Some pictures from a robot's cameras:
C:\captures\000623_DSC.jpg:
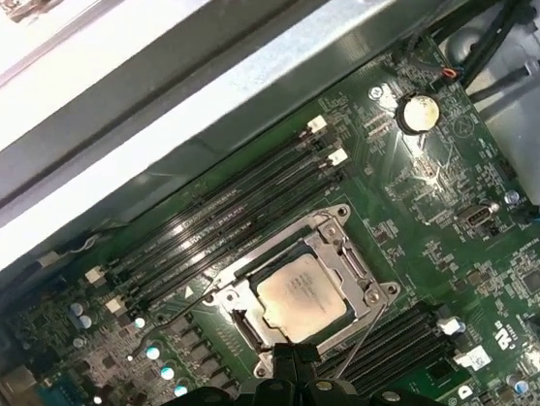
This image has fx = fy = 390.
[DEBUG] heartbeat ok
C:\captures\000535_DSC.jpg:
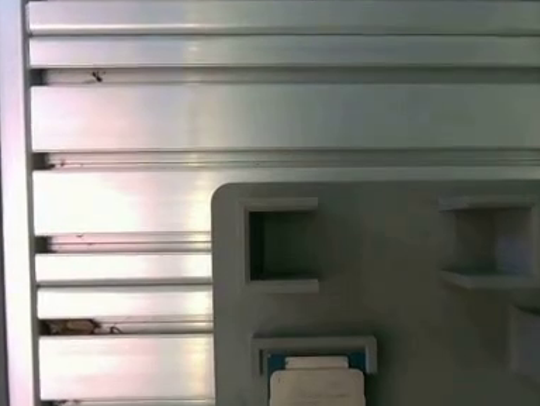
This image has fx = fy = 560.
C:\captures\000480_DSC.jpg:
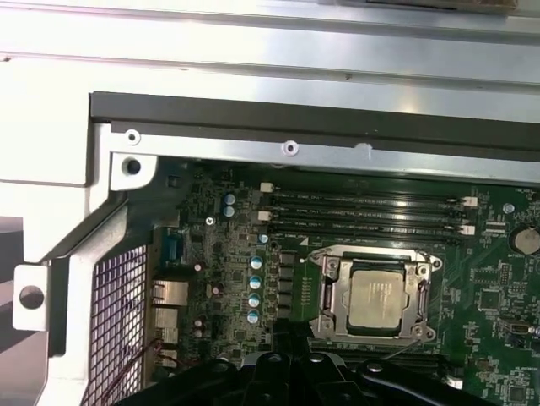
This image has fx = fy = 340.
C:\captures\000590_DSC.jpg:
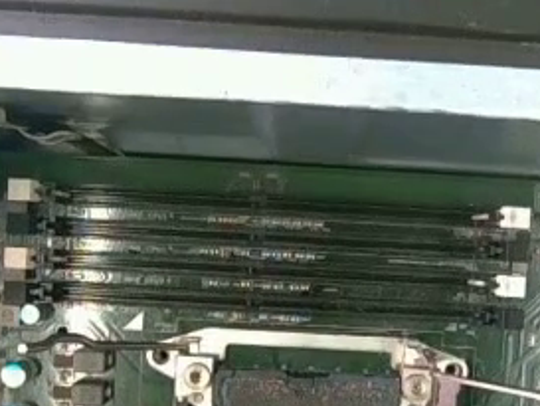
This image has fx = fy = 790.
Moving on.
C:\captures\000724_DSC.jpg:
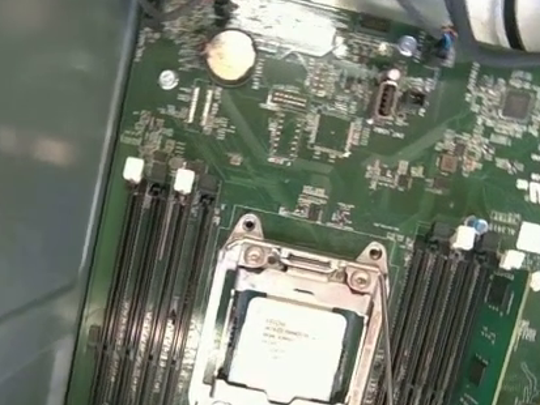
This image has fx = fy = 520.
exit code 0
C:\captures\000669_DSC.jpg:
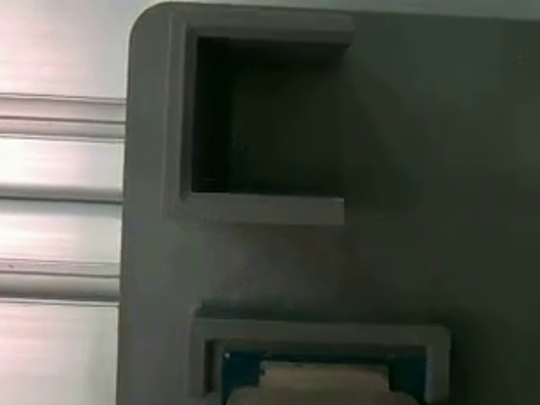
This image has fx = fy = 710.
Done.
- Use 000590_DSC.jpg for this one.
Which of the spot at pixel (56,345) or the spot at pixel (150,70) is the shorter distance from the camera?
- Closer: the spot at pixel (150,70)
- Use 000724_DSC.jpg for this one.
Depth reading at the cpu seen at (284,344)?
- It's 0.219 meters away.
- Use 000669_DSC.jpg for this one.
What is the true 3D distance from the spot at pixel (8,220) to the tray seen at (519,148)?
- I'd say 0.124 meters.
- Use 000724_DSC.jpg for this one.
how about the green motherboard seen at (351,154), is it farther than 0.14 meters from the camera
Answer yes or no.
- Yes
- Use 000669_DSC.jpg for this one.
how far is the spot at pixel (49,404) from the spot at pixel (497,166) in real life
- Roughly 0.123 meters.
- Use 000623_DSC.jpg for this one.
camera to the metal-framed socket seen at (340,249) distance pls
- Approximately 0.226 meters.
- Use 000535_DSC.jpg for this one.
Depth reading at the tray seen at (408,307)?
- Roughly 0.260 meters.
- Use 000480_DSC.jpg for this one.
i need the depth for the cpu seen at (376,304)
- 0.254 meters.
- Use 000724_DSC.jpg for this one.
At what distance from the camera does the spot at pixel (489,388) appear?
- About 0.202 meters.
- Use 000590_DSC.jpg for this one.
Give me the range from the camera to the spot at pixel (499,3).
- It's 0.102 meters away.
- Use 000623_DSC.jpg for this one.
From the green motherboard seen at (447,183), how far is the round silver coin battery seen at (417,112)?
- Around 0.046 meters, point to point.
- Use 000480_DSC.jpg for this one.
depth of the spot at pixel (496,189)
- That's 0.259 meters.
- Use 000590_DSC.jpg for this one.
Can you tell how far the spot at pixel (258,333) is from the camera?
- Its depth is about 0.250 meters.
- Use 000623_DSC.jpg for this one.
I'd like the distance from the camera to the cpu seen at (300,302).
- 0.224 meters, roughly.
